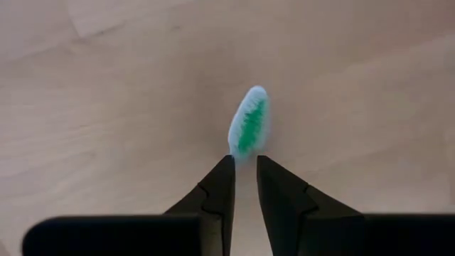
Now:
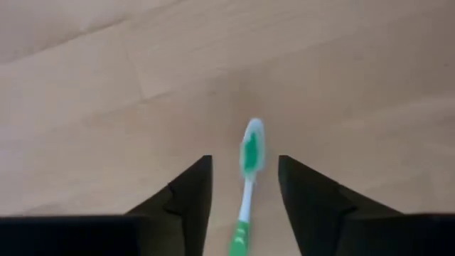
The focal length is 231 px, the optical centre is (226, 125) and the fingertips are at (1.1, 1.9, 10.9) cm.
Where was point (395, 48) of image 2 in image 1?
out of view
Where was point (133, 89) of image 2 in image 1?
[61, 23]
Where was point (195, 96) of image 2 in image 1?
[154, 33]
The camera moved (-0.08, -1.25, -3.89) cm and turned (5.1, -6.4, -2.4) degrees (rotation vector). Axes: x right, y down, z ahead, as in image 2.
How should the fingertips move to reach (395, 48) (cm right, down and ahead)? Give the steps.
Match in image 1: out of view, so can't triangulate
Depth ≈ 13.0 cm
Right of the camera = (x − centre x) × depth ÷ focal length = (395 − 226) × 13.0 ÷ 231 = 9.5 cm
Down from the camera = (y − centre y) × depth ÷ focal length = (48 − 125) × 13.0 ÷ 231 = -4.3 cm
Offset = (right, down, depth) − fingertips = (9.5, -4.3, 13.0) − (1.1, 1.9, 10.9) = (8.4, -6.2, 2.1) cm
Between the fingers? no
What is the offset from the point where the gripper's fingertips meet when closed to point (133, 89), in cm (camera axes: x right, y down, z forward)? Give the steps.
Match in image 1: (61, 23)
Lens distortion: small
With the camera's turn undone = (61, 23) rotated by (-5.1, 6.4, 2.4) degrees = (105, 47)
Disparity in y = 47 − 89 = -42 px
Pixels from centre = 47 − 125 = -78 px
Depth = (focal length × move down − pixels from centre × move ahead) ÷ disparity = (231 × (-1.25) − (-78) × (-3.89)) ÷ (-42) = (-288.75 − 303.42) ÷ (-42) = -592.17 ÷ (-42) = 14.1 cm
Right of the camera = (x − centre x) × depth ÷ focal length = (133 − 226) × 14.1 ÷ 231 = -5.7 cm
Down from the camera = (y − centre y) × depth ÷ focal length = (89 − 125) × 14.1 ÷ 231 = -2.2 cm
Offset = (right, down, depth) − fingertips = (-5.7, -2.2, 14.1) − (1.1, 1.9, 10.9) = (-6.8, -4.1, 3.2) cm
Between the fingers? no
